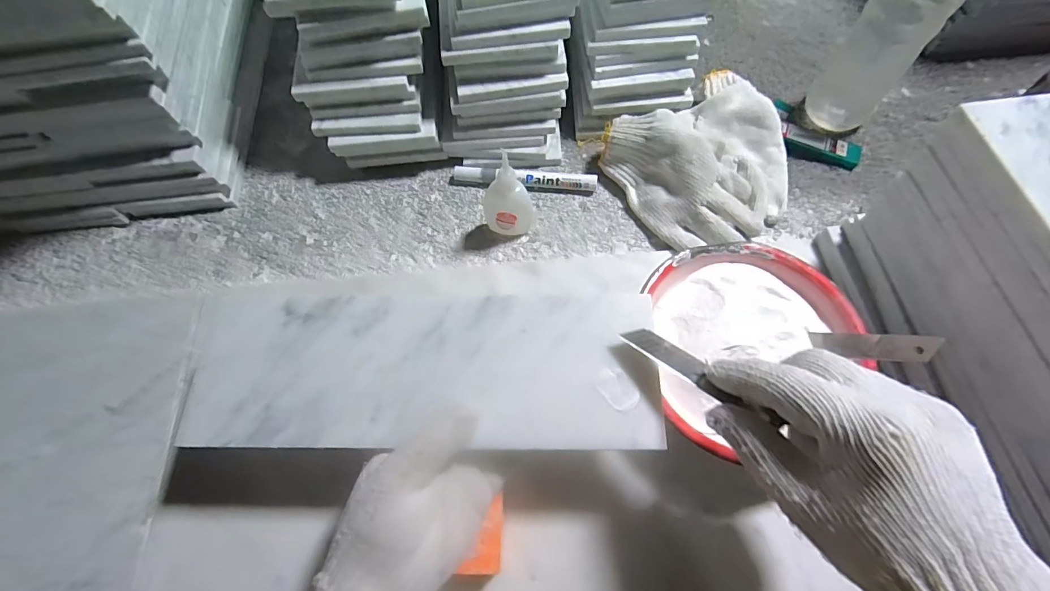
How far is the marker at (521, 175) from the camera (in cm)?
45.3
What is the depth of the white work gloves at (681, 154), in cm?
42.7
